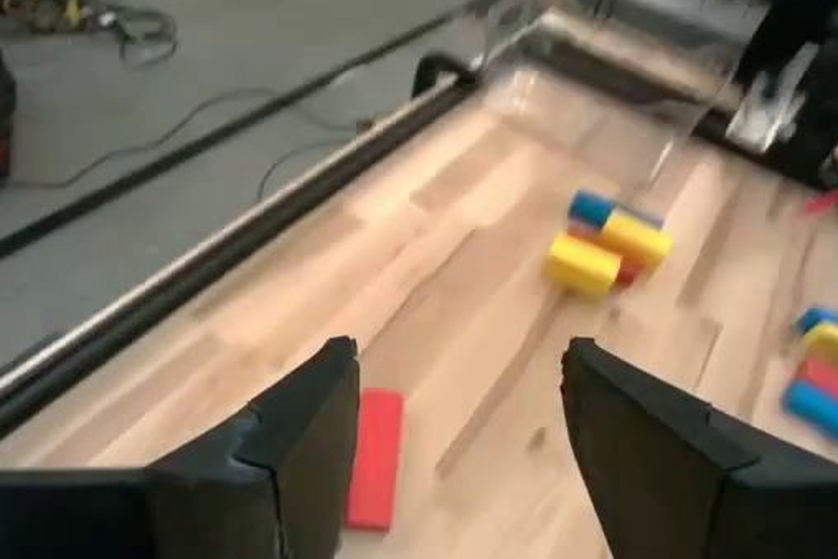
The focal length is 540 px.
Operator: To get the blue block at pixel (810, 403) out of the picture by the shortest sideways route, do I slide it right or left?
Robot: right
Operator: Which border of the frame, right or left, lies nearest the blue block at pixel (810, 403)?
Robot: right
Operator: To bring the yellow block at pixel (583, 264) to the middle of the view, should the image content be dragged right or left?
Robot: left
Operator: Someone faces the lens and wants the yellow block at pixel (583, 264). Starting from the red block at pixel (817, 371), which way should they reach, their right or left?
Robot: right
Operator: If rows were numbered upward starting from the bottom edge, which of the blue block at pixel (810, 403) or the yellow block at pixel (583, 264) would be in a higher-numbered row?
Robot: the yellow block
Operator: From which side should air be blown at the red block at pixel (817, 371) to move it away from the photo's middle, left or right?
Robot: left
